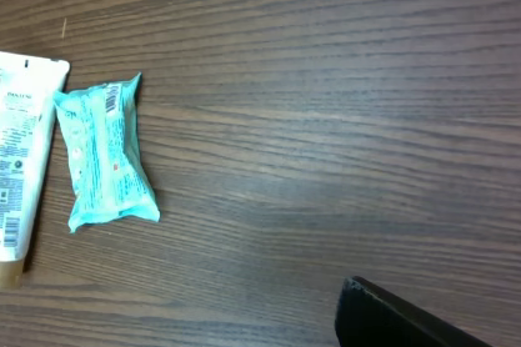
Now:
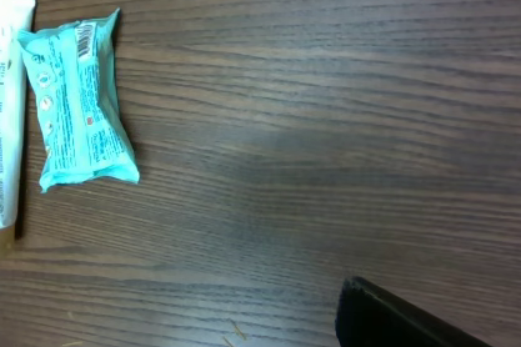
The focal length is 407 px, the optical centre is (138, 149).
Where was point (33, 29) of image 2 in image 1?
[64, 89]
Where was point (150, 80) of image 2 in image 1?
[168, 134]
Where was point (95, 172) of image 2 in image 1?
[120, 212]
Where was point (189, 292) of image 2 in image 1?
[199, 329]
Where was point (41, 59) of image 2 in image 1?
[73, 115]
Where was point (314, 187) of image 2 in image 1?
[312, 231]
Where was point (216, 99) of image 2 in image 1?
[226, 152]
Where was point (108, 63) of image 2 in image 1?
[131, 118]
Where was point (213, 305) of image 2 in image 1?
[221, 342]
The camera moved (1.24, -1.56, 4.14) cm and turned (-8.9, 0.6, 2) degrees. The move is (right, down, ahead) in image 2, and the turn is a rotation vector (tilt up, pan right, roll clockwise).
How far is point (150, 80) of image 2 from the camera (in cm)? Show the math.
Match in image 1: (168, 134)
Lens distortion: small
Without the rotation = (168, 134) rotated by (8.9, -0.6, -2) degrees = (163, 69)
Parallax in x = 163 − 150 = 13 px
Pixels from centre = 163 − 138 = 25 px
Depth = (focal length × move right − pixels from centre × move ahead) / parallax = (407 × 1.24 − 25 × 4.14) / 13 = (504.68 − 103.5) / 13 = 401.18 / 13 = 30.9 cm
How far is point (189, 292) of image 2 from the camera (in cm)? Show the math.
Match in image 1: (199, 329)
Lens distortion: small
Without the rotation = (199, 329) rotated by (8.9, -0.6, -2) degrees = (196, 256)
Parallax in y = 256 − 292 = -36 px
Pixels from centre = 256 − 149 = 107 px
Depth = (focal length × move down − pixels from centre × move ahead) / parallax = (407 × (-1.56) − 107 × 4.14) / (-36) = (-634.92 − 442.98) / (-36) = -1077.9 / (-36) = 29.9 cm
